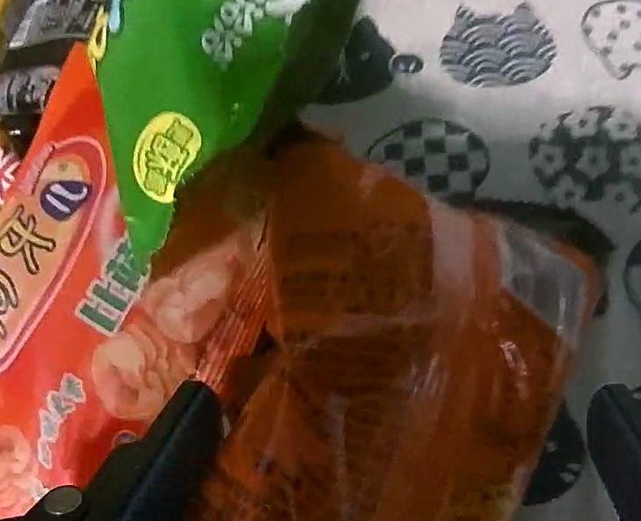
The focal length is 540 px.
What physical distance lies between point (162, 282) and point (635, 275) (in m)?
0.134

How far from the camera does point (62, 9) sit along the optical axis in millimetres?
198

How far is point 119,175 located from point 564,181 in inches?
5.11

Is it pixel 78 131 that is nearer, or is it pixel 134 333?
pixel 134 333

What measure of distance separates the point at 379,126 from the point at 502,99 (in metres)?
0.043

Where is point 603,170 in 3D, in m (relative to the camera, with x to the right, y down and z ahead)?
(0.089, -0.029, 0.154)

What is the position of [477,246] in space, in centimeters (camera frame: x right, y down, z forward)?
(3.1, -0.3, 10.5)

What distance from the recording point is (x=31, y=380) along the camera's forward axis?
0.117 metres

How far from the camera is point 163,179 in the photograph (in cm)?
10.8

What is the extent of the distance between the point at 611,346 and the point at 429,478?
89 mm

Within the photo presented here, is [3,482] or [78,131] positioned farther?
[78,131]

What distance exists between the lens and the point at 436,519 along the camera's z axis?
0.274ft

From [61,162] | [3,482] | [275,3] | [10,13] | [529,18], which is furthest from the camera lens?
[10,13]

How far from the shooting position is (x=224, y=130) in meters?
0.095

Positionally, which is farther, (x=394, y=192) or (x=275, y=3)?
(x=394, y=192)

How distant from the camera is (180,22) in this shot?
3.42 inches

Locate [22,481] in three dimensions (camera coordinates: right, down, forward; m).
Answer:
(-0.075, 0.053, 0.111)

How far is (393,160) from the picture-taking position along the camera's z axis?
17.8 centimetres

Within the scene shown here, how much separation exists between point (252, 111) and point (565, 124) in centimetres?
11.6

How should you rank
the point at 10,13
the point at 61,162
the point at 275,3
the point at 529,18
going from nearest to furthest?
the point at 275,3 < the point at 61,162 < the point at 529,18 < the point at 10,13

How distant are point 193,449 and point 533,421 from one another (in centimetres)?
6.3

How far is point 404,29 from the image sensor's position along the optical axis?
18.4 cm

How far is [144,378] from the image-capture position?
0.121 metres
